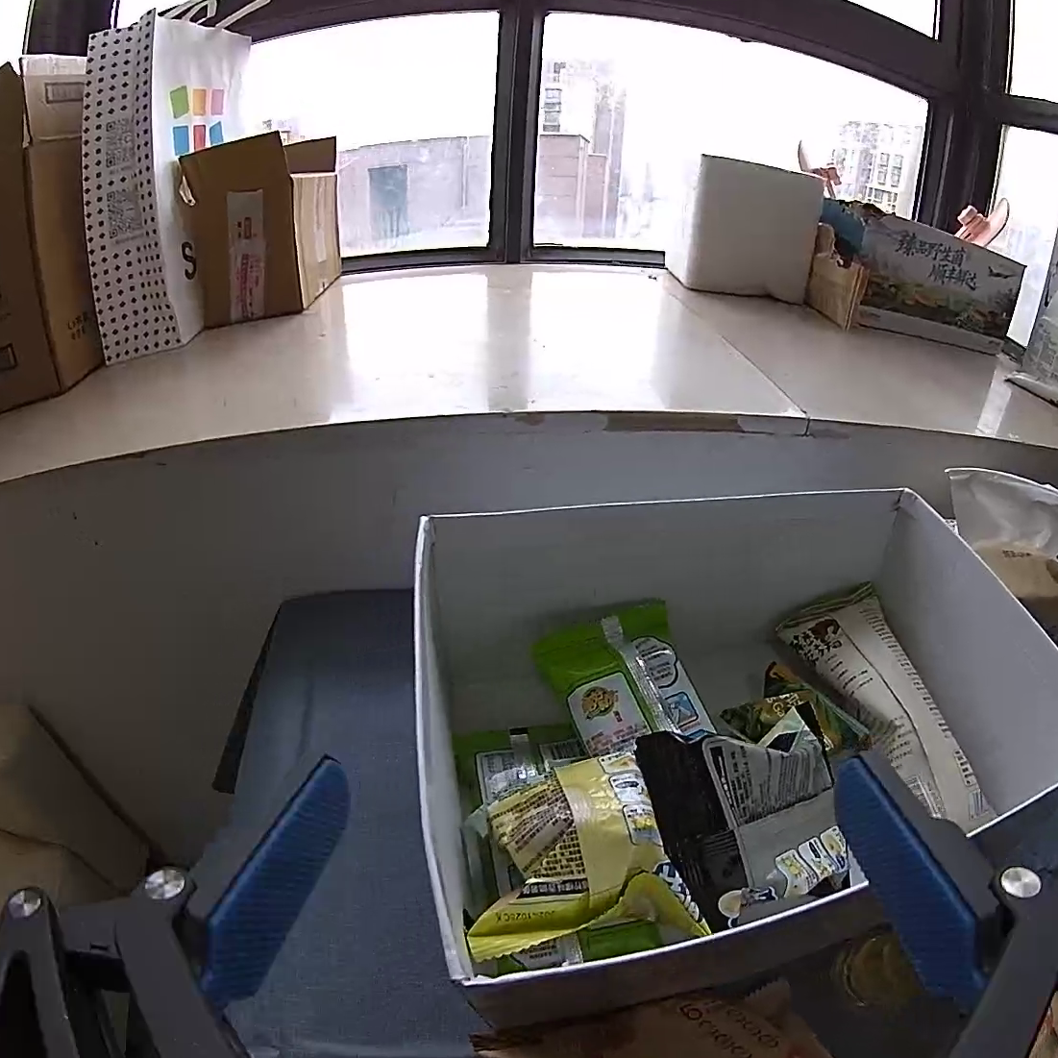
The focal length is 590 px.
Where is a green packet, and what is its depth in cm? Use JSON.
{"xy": [619, 676], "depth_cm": 29.6}
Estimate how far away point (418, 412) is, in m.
0.34
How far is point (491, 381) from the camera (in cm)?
38.0
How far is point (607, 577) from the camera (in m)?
0.31
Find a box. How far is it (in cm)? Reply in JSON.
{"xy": [731, 564], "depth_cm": 32.7}
